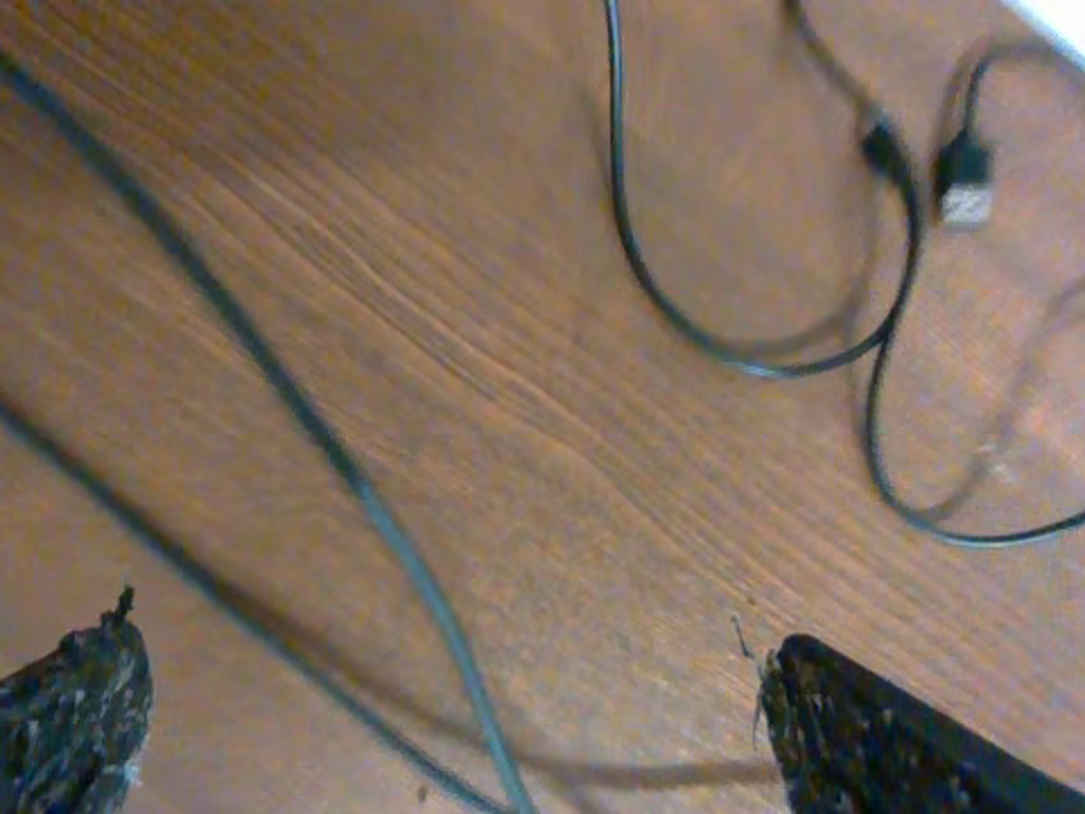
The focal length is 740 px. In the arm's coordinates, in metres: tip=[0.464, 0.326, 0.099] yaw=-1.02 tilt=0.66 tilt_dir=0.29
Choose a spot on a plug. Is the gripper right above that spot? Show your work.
Plug: pixel (961, 166)
Going straight down, the gripper lands at: (390, 603)
Offset right in the picture ~ 0.191 m
Offset up in the picture ~ 0.146 m
Picture right, in the arm's axes = (cos(yaw), sin(yaw)) = (cos(-1.02), sin(-1.02)) = (0.523, -0.852)
Picture up, in the arm's axes = (-sin(yaw), cos(yaw)) = (0.852, 0.523)
Move = offset right * picture right + offset up * picture up = 0.191 * (0.523, -0.852) + 0.146 * (0.852, 0.523) = (0.224, -0.086) m
Target = tip + move = (0.464, 0.326) + (0.224, -0.086) = (0.688, 0.240) m
Distance to move = sqrt(0.224**2 + (-0.086)**2) = 0.240 m
Lined up (within 0.02 m)? 0.240 >= 0.02, so no
